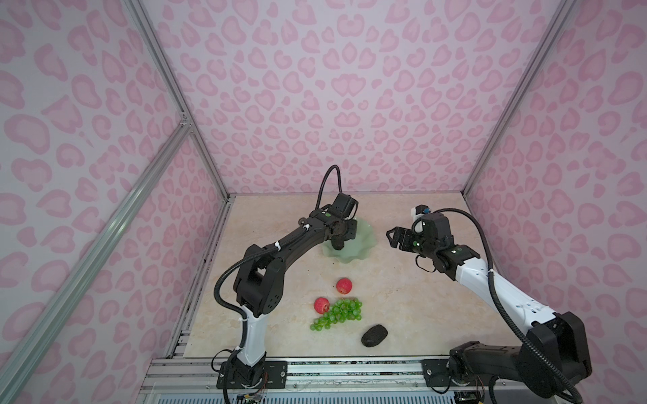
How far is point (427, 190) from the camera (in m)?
1.262
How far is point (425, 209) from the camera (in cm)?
75.3
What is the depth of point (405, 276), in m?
0.957
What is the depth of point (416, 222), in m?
0.730
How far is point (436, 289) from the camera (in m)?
0.923
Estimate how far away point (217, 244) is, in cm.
107.8
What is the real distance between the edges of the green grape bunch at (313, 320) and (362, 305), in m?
0.169
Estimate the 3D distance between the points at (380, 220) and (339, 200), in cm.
44.3
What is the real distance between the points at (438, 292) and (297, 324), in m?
0.515
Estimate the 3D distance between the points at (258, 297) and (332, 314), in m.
0.377
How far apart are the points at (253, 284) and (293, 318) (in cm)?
38.6
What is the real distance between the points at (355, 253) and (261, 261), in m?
0.518
